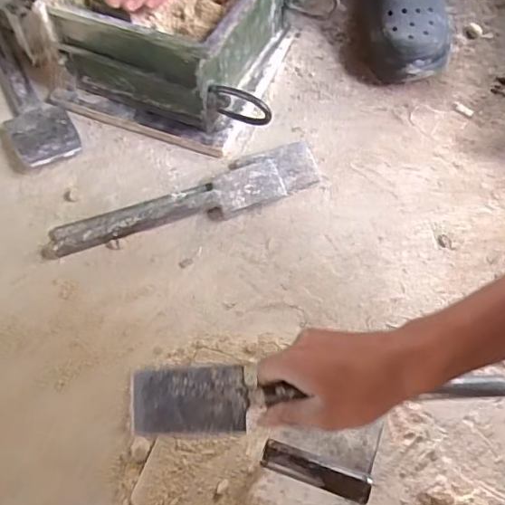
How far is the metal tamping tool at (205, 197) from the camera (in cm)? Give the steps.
Edges: (42, 255), (315, 161)
Real span across the line of sight ≈ 34.8 cm
Apparent span = √((315 − 42)² + (255 − 161)²) = 289 px
Focal length ≈ 520 px
Distance from the camera = focal length × real span / apparent span = 520 × 34.8 / 289 = 62.6 cm
